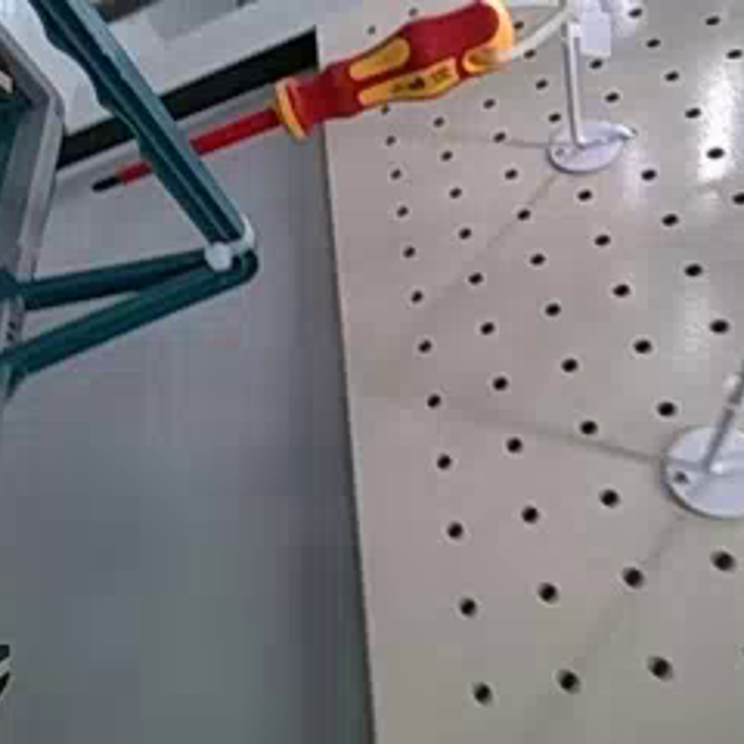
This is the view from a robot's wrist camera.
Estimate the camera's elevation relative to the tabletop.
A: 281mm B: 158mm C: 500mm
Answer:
A: 281mm
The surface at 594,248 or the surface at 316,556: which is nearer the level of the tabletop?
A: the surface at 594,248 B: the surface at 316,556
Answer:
B: the surface at 316,556
